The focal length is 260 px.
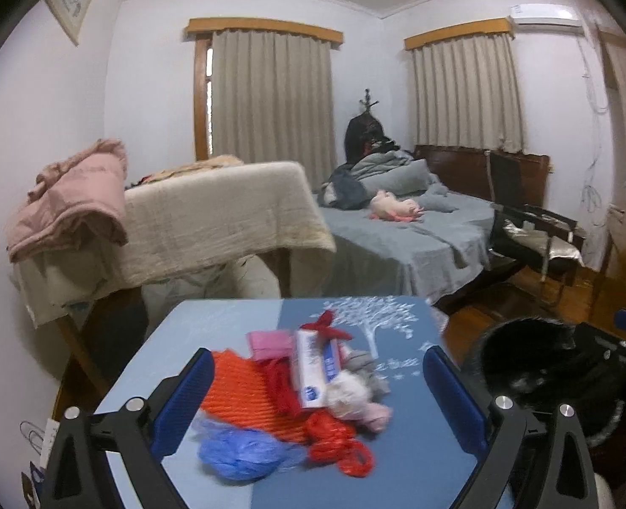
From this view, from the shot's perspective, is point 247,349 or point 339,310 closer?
point 247,349

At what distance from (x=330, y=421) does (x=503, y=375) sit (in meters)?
0.41

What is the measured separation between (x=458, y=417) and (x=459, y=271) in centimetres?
126.8

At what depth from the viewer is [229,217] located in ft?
2.39

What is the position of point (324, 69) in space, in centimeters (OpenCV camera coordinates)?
(12.5, -225.6, 256.3)

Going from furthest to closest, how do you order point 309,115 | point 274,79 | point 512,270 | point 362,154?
point 362,154 → point 309,115 → point 274,79 → point 512,270

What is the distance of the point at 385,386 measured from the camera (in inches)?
11.74

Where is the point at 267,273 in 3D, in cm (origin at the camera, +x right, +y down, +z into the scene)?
(-34.1, 14.4, 192.5)

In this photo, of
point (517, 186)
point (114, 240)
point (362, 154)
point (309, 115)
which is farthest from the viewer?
point (362, 154)

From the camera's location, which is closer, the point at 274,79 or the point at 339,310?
the point at 339,310

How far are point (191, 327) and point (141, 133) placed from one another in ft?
8.10

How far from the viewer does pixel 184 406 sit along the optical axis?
0.263ft

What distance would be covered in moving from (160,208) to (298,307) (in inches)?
18.67

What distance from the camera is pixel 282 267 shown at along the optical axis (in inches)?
36.47

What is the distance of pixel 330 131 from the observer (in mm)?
2886

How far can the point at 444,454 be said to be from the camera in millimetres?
206

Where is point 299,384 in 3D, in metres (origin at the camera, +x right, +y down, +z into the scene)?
(-0.017, 0.152, 0.276)

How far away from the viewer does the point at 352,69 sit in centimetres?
273.0

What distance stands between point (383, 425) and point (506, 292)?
169.8 cm

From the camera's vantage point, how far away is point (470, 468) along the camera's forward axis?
176mm

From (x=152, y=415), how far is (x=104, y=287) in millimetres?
778

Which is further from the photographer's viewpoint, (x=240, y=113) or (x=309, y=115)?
(x=309, y=115)

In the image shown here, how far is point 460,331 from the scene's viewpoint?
1127mm
